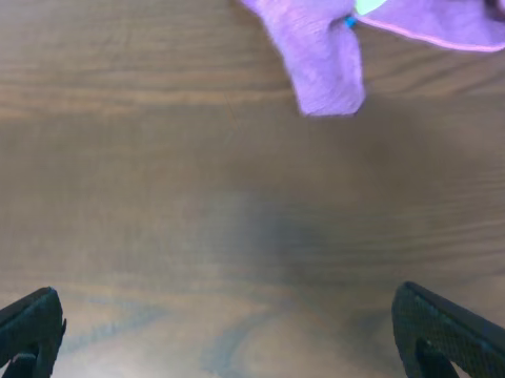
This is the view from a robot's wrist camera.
Where do I need to move, side to side and up and down, to be pointing at the mauve cloth located at (469, 25), in mm?
right 231 millimetres / up 78 millimetres
Is the mauve cloth located at (469, 25) beyond where the jaws end up after a 200 millimetres advance along their pointing direction? (yes/no)
yes
